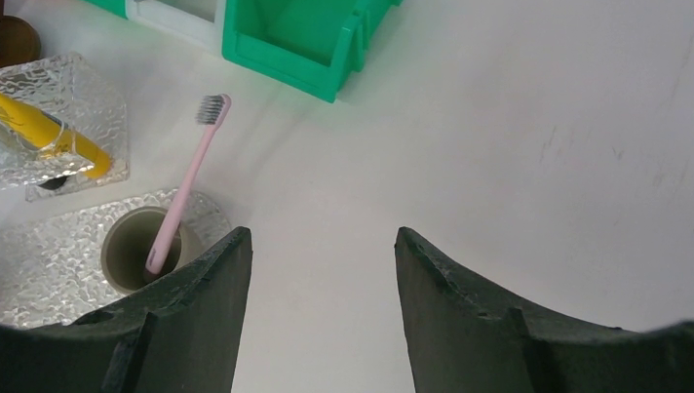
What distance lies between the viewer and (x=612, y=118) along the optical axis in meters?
0.38

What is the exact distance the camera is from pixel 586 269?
1.103 feet

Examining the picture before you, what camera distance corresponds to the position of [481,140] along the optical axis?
378 mm

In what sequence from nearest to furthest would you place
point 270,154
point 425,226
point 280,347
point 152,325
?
1. point 152,325
2. point 280,347
3. point 425,226
4. point 270,154

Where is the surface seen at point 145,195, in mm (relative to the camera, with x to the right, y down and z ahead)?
(-185, -1, 377)

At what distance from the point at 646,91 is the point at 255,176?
361 mm

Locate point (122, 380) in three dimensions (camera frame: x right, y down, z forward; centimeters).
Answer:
(-2.9, 2.4, 5.3)

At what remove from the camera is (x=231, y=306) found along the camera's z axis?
11.3cm

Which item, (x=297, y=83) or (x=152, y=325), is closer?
(x=152, y=325)

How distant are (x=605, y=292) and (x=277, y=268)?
257mm

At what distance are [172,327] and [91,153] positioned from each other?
34.1 cm

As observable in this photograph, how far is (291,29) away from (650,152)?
1.145ft

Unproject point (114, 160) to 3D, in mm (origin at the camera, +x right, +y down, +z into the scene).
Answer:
(-223, -35, 390)

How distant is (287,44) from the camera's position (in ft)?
1.39

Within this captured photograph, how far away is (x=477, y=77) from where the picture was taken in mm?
400

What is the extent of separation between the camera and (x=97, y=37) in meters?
0.44

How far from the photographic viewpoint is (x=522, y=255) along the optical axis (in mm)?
342

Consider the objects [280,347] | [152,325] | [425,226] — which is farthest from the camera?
[425,226]

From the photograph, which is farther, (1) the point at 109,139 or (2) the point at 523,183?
(1) the point at 109,139

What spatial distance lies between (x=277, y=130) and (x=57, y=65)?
0.19m

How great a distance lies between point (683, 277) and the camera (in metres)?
0.33

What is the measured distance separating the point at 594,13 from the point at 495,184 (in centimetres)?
21.3

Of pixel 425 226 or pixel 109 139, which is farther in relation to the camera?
pixel 109 139
